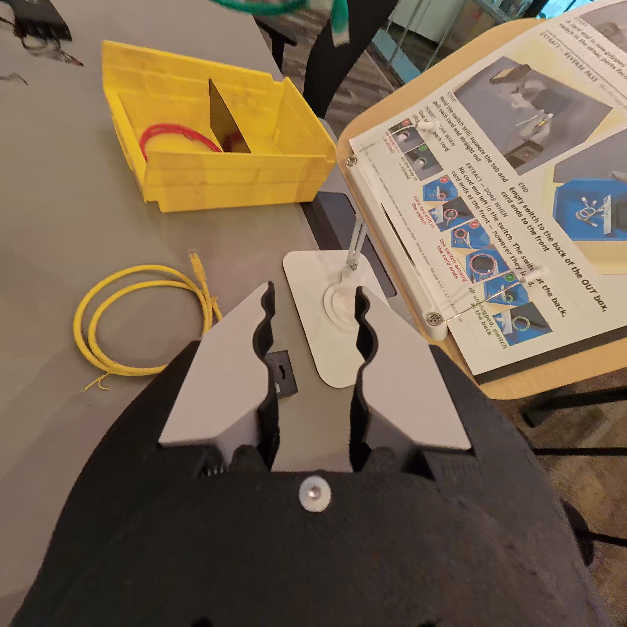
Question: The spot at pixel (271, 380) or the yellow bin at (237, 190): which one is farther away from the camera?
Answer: the yellow bin at (237, 190)

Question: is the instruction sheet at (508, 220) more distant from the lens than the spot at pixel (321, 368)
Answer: no

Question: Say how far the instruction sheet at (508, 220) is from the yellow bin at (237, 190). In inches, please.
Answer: 13.7 in

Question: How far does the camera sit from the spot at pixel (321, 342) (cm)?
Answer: 37.1 cm

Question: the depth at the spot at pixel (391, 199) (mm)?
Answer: 269 mm

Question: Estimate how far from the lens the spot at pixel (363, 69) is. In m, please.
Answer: 3.050 m

